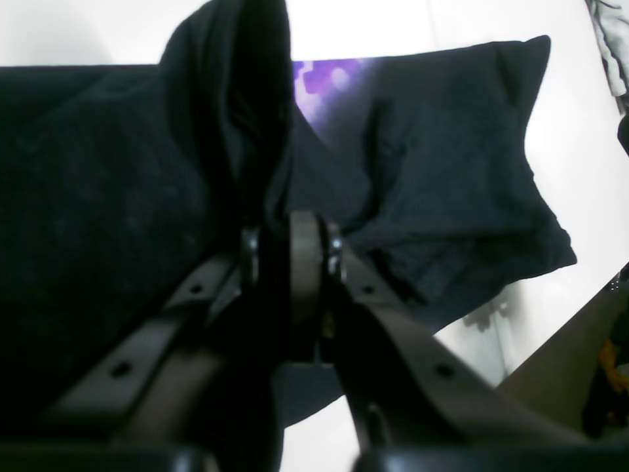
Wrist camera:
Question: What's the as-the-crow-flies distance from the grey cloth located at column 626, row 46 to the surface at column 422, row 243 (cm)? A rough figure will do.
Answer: Roughly 53 cm.

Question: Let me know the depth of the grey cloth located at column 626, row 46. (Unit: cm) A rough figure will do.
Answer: Around 52 cm.

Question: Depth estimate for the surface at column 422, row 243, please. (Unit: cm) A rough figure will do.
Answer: Maybe 23 cm.

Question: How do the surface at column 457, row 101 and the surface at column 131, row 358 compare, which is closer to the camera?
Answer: It's the surface at column 131, row 358.

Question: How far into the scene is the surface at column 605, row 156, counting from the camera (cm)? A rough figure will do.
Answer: About 49 cm.

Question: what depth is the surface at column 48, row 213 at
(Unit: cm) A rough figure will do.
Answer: 12 cm or so.

